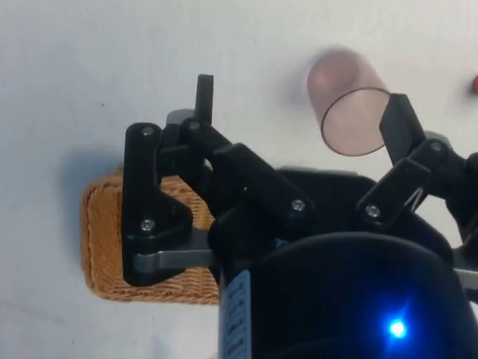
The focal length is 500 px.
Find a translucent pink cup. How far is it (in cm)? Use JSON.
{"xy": [349, 94], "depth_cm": 42.2}
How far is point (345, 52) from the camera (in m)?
0.492
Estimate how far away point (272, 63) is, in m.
0.497
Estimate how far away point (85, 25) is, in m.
0.467
